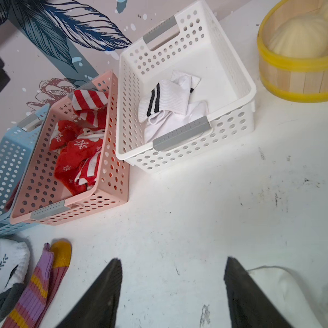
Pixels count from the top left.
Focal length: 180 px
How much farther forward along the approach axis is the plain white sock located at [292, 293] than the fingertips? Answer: 50 mm
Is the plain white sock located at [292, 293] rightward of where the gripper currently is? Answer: yes
